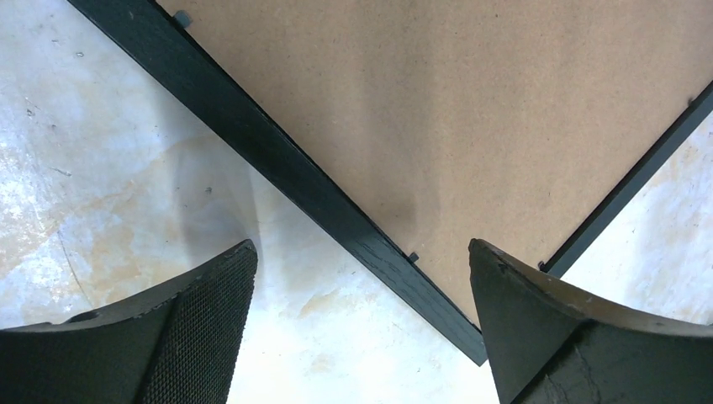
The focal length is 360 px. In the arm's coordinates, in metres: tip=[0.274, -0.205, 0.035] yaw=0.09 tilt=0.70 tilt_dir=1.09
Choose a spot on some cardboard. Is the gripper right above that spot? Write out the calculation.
Cardboard: pixel (476, 111)
Going straight down, the gripper lands at: (344, 232)
Offset right in the image ≈ 0.068 m
Offset up in the image ≈ 0.053 m
Image right, in the arm's axes = (cos(yaw), sin(yaw)) = (cos(0.09), sin(0.09)) = (0.996, 0.090)
Image up, in the arm's axes = (-sin(yaw), cos(yaw)) = (-0.090, 0.996)
Move = offset right × image right + offset up × image up = 0.068 × (0.996, 0.090) + 0.053 × (-0.090, 0.996) = (0.063, 0.059) m
New position = tip + move = (0.274, -0.205) + (0.063, 0.059) = (0.337, -0.146) m
Length of the move = √(0.063² + 0.059²) = 0.086 m
Lined up (within 0.02 m)? 0.086 ≥ 0.02, so no
